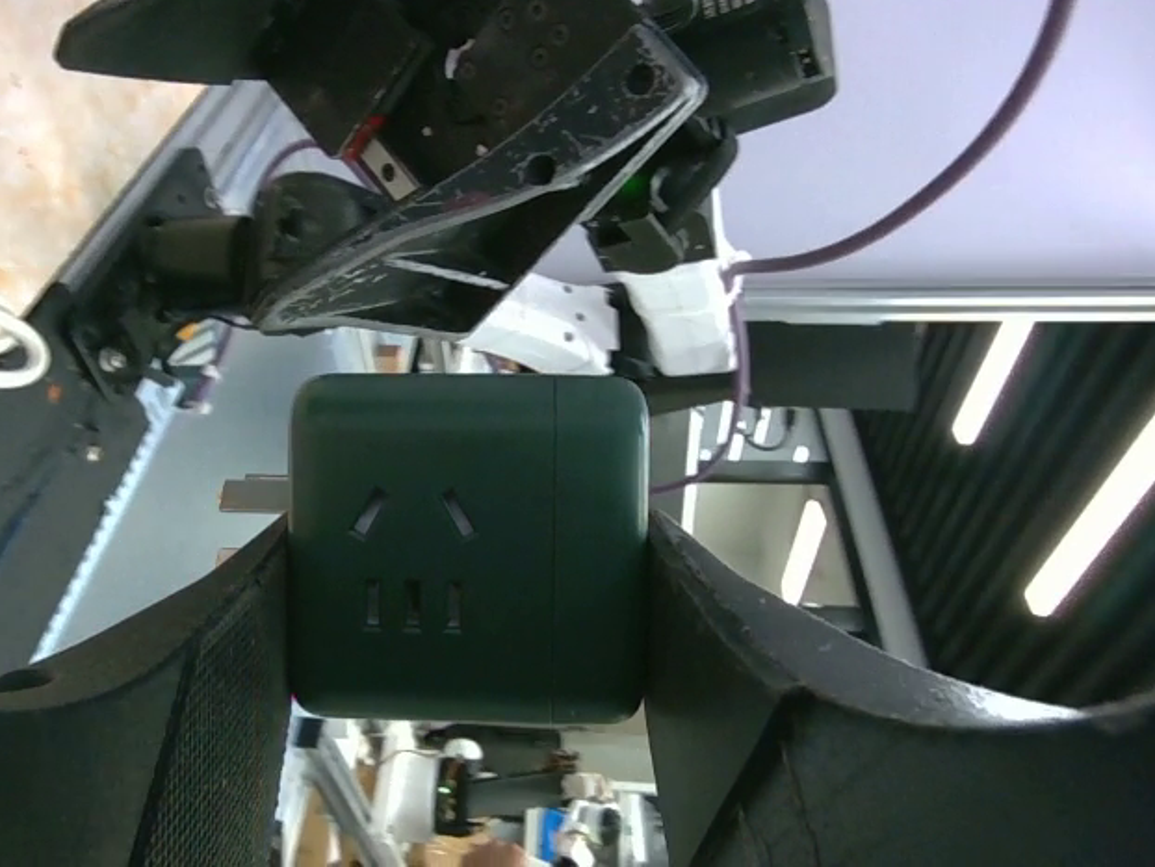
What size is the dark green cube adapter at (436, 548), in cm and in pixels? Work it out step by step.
Actual size: about 5.5 cm
Edges: (291, 547), (645, 550)
Size in pixels = sqrt((645 - 291)^2 + (550 - 547)^2) = 354 px
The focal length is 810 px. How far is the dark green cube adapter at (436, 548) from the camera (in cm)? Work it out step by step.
Depth = focal length * actual size / size in pixels = 810 * 5.5 / 354 = 12.6 cm
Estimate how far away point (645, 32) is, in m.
0.199
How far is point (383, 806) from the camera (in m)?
0.932
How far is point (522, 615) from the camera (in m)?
0.122
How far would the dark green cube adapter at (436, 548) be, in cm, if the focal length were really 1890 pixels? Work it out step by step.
Depth = focal length * actual size / size in pixels = 1890 * 5.5 / 354 = 29.4 cm
